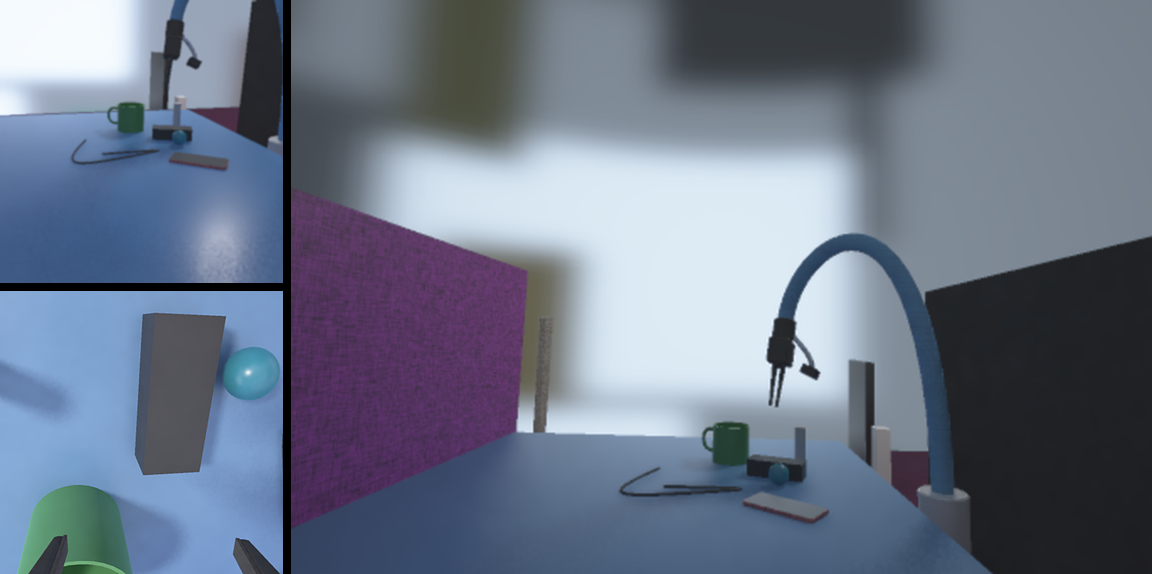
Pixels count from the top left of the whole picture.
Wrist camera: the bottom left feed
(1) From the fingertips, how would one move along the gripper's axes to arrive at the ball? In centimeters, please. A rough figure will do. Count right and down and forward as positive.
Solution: 8, -5, 12
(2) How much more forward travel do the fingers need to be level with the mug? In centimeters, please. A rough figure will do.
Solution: 9
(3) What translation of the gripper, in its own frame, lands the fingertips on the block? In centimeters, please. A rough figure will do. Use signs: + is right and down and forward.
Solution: 3, -4, 11
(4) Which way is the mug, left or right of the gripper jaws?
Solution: left
